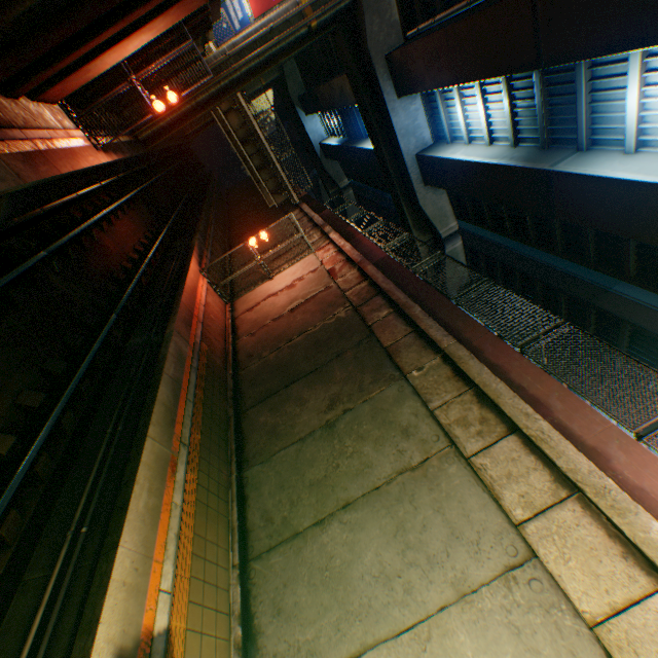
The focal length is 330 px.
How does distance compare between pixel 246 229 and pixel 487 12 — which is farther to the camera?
pixel 246 229

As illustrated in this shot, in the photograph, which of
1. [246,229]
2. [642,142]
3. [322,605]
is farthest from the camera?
[246,229]

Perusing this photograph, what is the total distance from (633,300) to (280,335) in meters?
16.6

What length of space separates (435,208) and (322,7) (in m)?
12.8

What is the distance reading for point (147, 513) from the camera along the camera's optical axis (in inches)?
207

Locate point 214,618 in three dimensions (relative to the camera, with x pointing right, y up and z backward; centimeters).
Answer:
(-185, -466, -530)

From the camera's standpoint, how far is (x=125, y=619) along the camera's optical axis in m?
4.12

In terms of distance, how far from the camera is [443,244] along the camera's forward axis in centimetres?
2495

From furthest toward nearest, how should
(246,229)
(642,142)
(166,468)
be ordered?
(246,229) → (642,142) → (166,468)

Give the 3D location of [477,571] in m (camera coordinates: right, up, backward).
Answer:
(2.13, -3.48, -4.72)

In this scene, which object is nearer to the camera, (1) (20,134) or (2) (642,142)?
(1) (20,134)

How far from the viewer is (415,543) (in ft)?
17.5

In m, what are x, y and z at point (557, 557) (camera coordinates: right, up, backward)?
(3.06, -3.06, -4.41)

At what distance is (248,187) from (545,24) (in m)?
35.6

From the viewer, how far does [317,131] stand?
41.9 m

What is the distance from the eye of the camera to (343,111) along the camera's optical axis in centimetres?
3250

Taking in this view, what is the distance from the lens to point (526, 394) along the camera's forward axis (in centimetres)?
638

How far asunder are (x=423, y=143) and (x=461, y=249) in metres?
8.43

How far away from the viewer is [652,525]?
409 centimetres

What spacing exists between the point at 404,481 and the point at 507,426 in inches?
83.3

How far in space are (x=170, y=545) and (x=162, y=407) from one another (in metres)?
2.73

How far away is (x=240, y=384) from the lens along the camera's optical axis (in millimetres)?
10852
